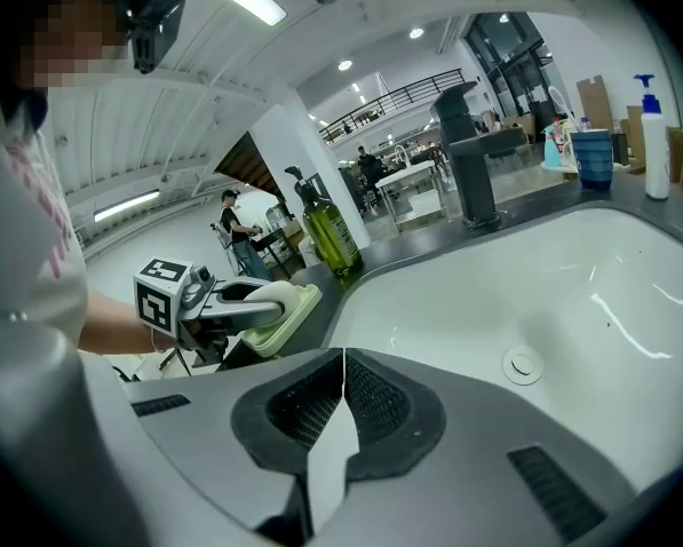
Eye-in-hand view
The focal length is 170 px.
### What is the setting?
It is a sink area in a large, bright indoor workspace with a white ceiling.

### Which lies at the greater depth: the dark faucet at x=474, y=161 or the point at x=310, y=228?
The point at x=310, y=228.

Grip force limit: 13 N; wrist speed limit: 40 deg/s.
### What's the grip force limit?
13 N

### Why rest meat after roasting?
To help it keep its juices

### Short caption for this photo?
Gripper beside a white sink

### Report the point-to-point distance between the point at x=438, y=217 and the point at x=275, y=221. Round it.
3.5 m.

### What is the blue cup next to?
A white pump bottle

### How much deeper does the point at x=199, y=232 sit in the image than the point at x=229, y=142? Round it.
1.4 m.

### At what distance from the camera does the point at x=215, y=153 appear? Round it.
2.3 m.

